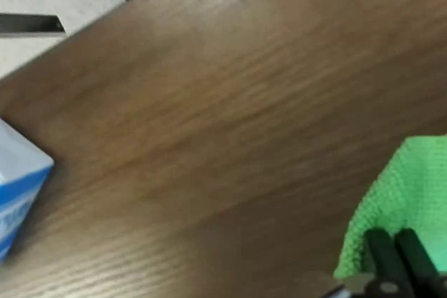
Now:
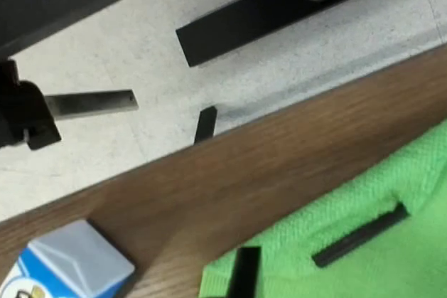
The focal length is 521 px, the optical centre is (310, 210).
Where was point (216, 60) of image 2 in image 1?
hidden
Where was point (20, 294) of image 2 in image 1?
out of view
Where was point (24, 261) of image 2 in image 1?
out of view
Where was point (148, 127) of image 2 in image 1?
hidden
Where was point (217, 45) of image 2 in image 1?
out of view
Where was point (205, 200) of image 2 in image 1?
[114, 80]
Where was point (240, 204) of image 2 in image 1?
[148, 80]
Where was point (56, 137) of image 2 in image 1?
out of view
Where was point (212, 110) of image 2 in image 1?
hidden
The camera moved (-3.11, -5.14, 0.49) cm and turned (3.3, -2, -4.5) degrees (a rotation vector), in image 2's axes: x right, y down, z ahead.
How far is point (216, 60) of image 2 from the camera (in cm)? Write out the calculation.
In image 1: hidden, so can't triangulate
Estimated depth ~ 102.4 cm
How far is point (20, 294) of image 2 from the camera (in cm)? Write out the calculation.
In image 1: out of view, so can't triangulate
Estimated depth ~ 25.3 cm
